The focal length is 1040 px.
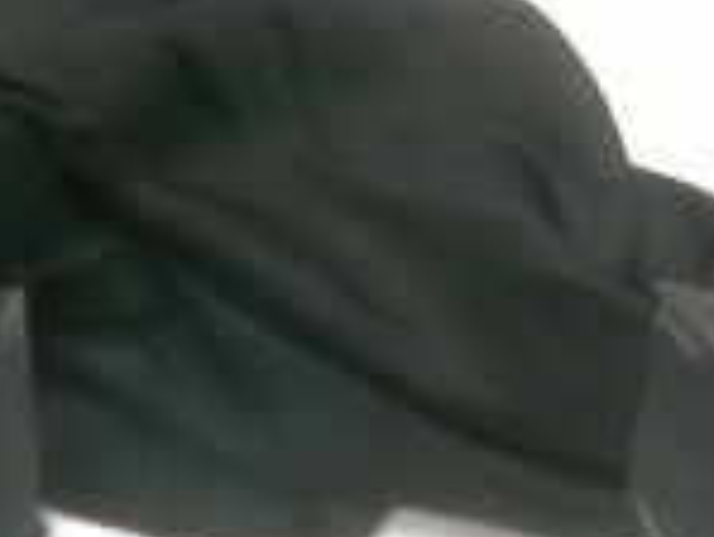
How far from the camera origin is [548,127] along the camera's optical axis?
0.191 metres

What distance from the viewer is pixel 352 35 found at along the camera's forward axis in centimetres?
19.1

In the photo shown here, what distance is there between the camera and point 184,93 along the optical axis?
177 millimetres

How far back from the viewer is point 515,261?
169mm

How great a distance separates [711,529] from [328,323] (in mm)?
80

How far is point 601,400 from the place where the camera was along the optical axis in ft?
0.555

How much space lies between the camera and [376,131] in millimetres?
183

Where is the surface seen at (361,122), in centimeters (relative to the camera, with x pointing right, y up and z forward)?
(0.0, 2.5, 18.3)

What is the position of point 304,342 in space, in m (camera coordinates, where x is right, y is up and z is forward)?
(-0.008, -0.011, 0.159)

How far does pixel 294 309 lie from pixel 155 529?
3.9cm

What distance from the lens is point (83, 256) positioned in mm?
160

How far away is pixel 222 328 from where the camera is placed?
6.34 inches

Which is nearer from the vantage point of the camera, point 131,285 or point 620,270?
point 131,285

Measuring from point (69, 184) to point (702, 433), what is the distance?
4.35 inches

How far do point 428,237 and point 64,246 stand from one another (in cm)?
5.8

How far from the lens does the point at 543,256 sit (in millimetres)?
171

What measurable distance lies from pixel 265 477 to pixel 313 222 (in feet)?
0.133

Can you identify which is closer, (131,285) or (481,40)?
(131,285)

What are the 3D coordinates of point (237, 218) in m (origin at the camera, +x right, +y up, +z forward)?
(-0.019, 0.008, 0.165)

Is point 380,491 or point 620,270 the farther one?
point 620,270

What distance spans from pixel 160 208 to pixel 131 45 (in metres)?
0.035
